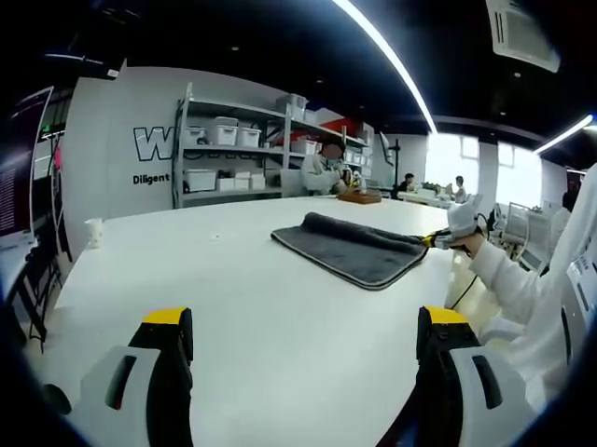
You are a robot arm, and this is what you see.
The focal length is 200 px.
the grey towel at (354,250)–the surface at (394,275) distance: 14.6 cm
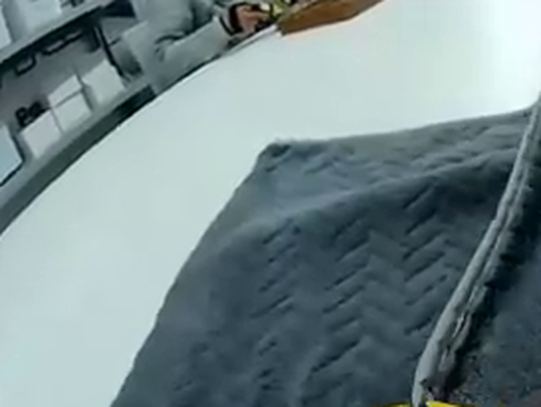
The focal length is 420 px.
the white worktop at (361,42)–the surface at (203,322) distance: 67.6 cm
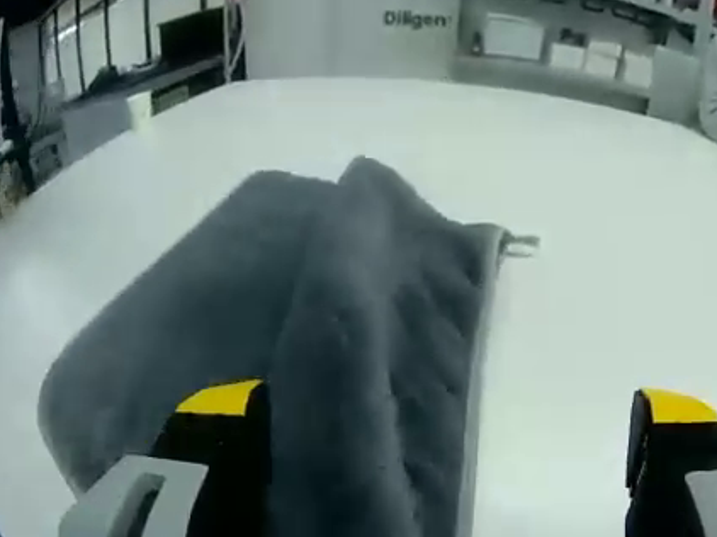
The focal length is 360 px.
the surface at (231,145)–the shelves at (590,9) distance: 257.3 cm
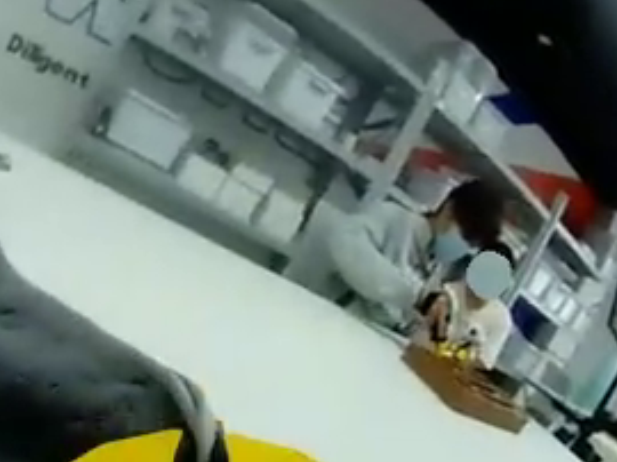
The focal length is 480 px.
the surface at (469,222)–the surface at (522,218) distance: 253.1 cm
